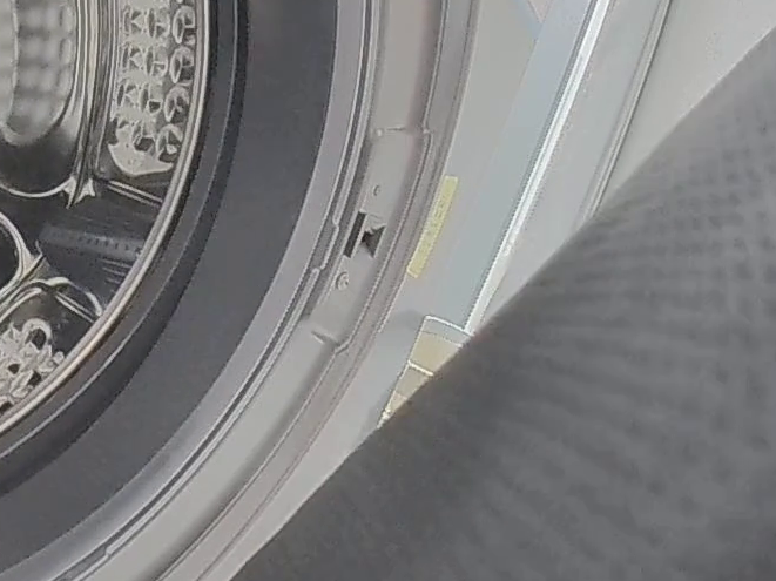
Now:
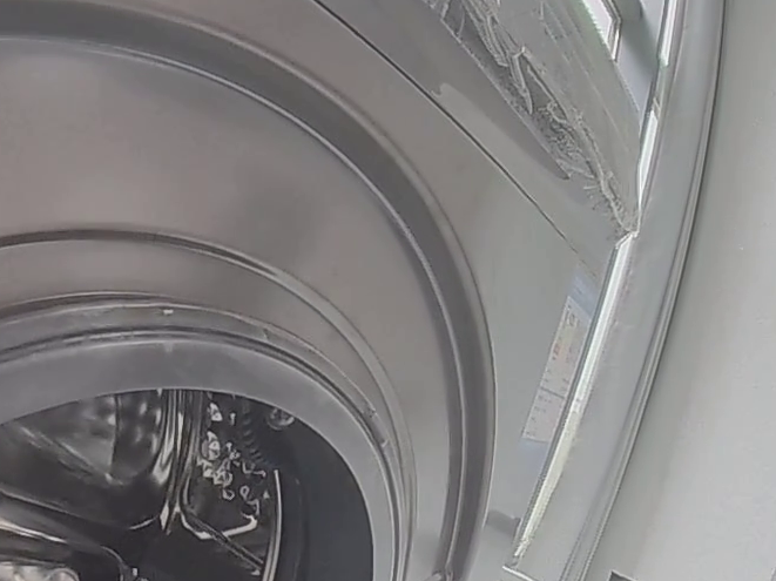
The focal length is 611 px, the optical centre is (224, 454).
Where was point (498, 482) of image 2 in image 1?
[487, 19]
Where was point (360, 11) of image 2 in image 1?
out of view
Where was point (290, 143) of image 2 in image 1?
out of view
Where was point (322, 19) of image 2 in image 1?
out of view
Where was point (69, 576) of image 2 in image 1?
out of view
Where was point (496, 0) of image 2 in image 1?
out of view
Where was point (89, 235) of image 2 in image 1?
out of view
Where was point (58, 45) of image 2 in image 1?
out of view
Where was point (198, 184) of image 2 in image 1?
out of view
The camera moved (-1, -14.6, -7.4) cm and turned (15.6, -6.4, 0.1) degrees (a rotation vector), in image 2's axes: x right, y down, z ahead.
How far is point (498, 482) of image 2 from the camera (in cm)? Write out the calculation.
Match in image 1: (487, 19)
Lens distortion: too large to triangulate
Depth ≈ 33.8 cm
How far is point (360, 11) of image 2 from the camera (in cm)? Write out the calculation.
Match in image 1: out of view, so can't triangulate
Depth ≈ 15.1 cm
